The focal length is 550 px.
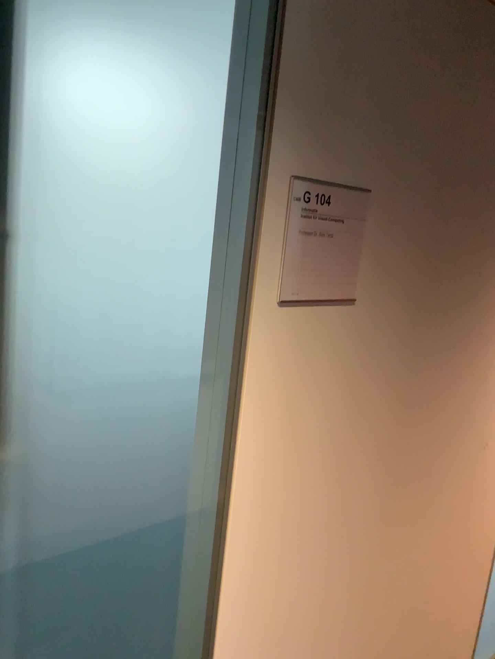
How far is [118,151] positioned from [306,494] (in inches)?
29.4

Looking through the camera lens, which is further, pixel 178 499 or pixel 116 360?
pixel 178 499

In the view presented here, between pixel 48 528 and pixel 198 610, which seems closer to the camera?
pixel 48 528

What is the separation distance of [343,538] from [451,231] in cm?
75

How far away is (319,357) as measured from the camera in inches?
41.8

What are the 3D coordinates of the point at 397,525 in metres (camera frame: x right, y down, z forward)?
(0.38, 0.52, 1.40)

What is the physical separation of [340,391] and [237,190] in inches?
18.7

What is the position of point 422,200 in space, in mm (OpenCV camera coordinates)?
(383, -264, 1190)

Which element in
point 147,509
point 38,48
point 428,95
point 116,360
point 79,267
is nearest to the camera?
point 38,48

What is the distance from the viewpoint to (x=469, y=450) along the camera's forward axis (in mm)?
1589

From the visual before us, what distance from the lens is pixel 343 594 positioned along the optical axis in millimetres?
1291

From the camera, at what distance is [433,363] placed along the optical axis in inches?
53.6

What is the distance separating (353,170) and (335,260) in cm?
17

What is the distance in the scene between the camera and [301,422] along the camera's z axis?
1064mm

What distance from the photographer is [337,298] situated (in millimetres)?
1053

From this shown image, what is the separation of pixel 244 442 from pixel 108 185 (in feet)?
1.61

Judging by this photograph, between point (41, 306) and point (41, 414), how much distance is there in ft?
0.54

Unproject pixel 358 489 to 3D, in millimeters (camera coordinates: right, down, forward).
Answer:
(254, 380, 1246)

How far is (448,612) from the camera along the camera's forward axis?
1713 mm

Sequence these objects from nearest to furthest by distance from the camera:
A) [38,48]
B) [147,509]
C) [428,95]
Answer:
1. [38,48]
2. [147,509]
3. [428,95]

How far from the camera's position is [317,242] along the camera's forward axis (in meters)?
0.98

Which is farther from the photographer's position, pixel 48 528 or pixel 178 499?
pixel 178 499

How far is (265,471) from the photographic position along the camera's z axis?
40.2 inches
